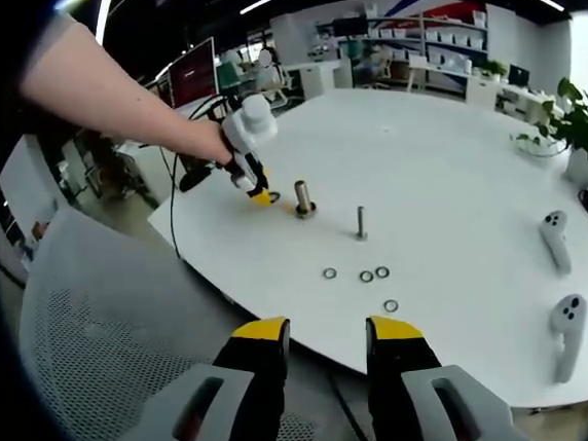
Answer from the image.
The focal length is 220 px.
> Estimate how far from the lens the spot at pixel <278, 205> is.
[A] 27 in
[B] 17 in
[B]
> Which has the larger depth value, the spot at pixel <293, 379> or the spot at pixel <274, 232>?
[A] the spot at pixel <274, 232>
[B] the spot at pixel <293, 379>
[A]
> Is distance camera to the spot at pixel <245, 258> smaller than 24 in?
[A] No
[B] Yes
[B]
> How far is it from the spot at pixel <176, 257> over to the spot at pixel <245, 258>?
[A] 7 in
[B] 4 in
[A]
> whats closer to the camera the spot at pixel <278, 66> or the spot at pixel <301, 231>
[A] the spot at pixel <278, 66>
[B] the spot at pixel <301, 231>
[B]
> How far away from the viewer does the spot at pixel <176, 257> sit?
[A] 52 in
[B] 35 in
[C] 16 in
[D] 23 in
[C]
